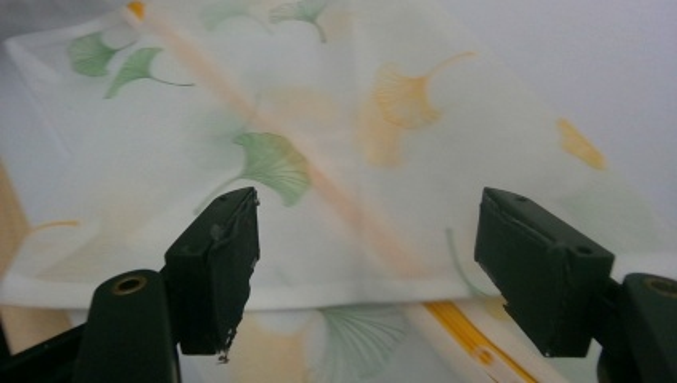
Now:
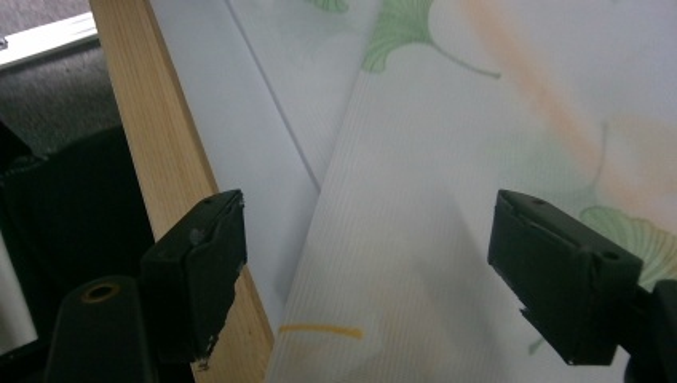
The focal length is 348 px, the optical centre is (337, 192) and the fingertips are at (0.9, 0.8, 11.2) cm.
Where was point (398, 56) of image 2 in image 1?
[127, 88]
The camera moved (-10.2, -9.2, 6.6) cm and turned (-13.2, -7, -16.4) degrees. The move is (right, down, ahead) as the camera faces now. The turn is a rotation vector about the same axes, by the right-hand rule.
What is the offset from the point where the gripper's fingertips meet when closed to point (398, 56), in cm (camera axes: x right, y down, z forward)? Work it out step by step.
Match in image 1: (127, 88)
Lens distortion: small
Corrected for the turn = (127, 88) rotated by (13.2, 7, 16.4) degrees = (211, -52)
Disparity in x = 211 − 398 = -187 px
Pixels from centre = 211 − 337 = -126 px
Depth = (focal length × move right − pixels from centre × move ahead) / disparity = (348 × (-10.2) − (-126) × 6.6) / (-187) = (-3549.6 − (-831.6)) / (-187) = -2718 / (-187) = 14.5 cm
Right of the camera = (x − centre x) × depth / focal length = (398 − 337) × 14.5 / 348 = 2.5 cm
Down from the camera = (y − centre y) × depth / focal length = (56 − 192) × 14.5 / 348 = -5.7 cm
Offset = (right, down, depth) − fingertips = (2.5, -5.7, 14.5) − (0.9, 0.8, 11.2) = (1.6, -6.5, 3.3) cm
Between the fingers? no
